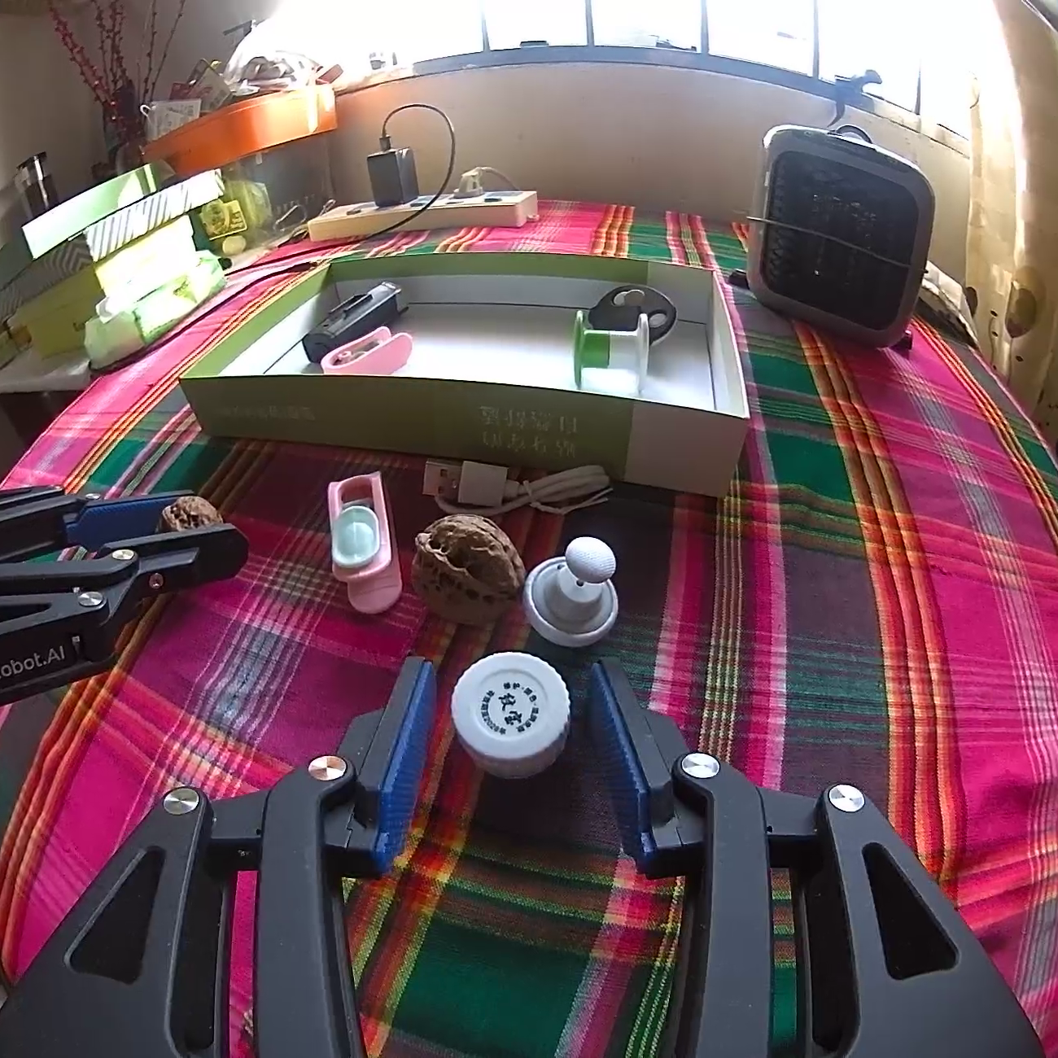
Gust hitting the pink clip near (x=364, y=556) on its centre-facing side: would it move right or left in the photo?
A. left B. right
A.
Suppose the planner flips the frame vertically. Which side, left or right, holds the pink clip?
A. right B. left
B.
